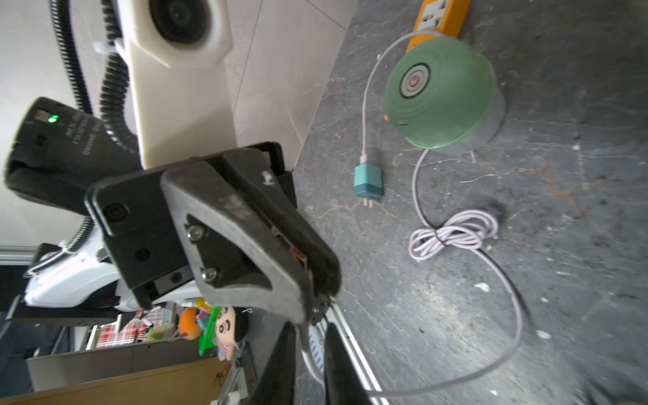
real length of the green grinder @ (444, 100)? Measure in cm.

12.2

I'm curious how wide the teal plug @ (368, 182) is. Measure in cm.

4.5

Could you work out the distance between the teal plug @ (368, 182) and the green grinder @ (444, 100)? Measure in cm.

17.1

